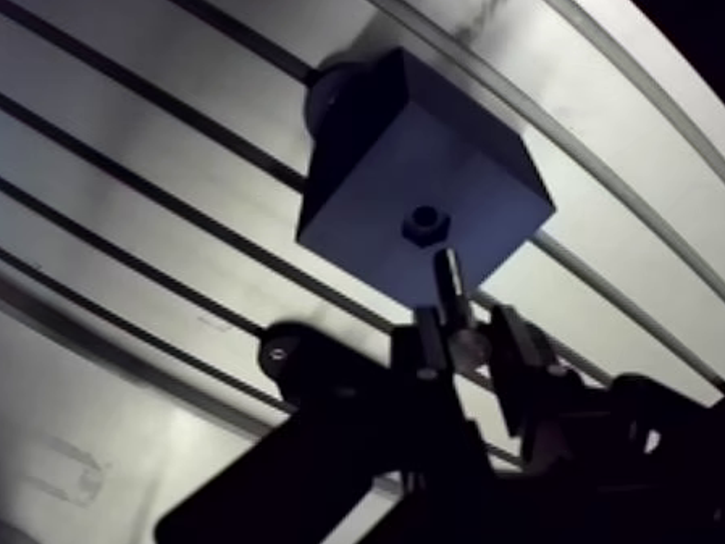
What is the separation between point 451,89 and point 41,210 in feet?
0.773

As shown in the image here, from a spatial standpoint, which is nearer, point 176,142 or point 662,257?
point 176,142

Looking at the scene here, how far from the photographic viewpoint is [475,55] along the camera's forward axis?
0.268 metres

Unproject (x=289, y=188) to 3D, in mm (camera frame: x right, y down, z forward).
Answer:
(-37, -42, 310)

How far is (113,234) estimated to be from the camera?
32.8 cm

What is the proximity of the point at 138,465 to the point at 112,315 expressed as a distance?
0.460 feet

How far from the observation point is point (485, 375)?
397mm

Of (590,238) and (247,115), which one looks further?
(590,238)

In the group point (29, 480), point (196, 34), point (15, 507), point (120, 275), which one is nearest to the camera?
point (196, 34)

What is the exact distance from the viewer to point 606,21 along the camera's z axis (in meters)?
0.253

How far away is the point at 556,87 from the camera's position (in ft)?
0.898

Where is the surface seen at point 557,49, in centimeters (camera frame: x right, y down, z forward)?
(9.0, -10.2, 26.3)

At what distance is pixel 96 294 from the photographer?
35.5 centimetres

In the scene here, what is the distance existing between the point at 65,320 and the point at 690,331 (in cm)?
40.8

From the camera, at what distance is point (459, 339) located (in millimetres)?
172

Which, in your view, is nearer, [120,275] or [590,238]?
[590,238]

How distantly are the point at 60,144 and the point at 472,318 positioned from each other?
0.239m

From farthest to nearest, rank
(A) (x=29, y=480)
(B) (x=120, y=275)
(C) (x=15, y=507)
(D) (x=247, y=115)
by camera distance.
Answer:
1. (C) (x=15, y=507)
2. (A) (x=29, y=480)
3. (B) (x=120, y=275)
4. (D) (x=247, y=115)

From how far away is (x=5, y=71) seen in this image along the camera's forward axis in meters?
0.268

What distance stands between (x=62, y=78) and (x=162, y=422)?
0.794 ft

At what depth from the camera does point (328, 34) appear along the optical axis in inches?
10.31

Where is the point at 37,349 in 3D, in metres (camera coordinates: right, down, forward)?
(-0.213, 0.051, 0.366)

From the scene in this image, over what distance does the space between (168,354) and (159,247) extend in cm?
8.5
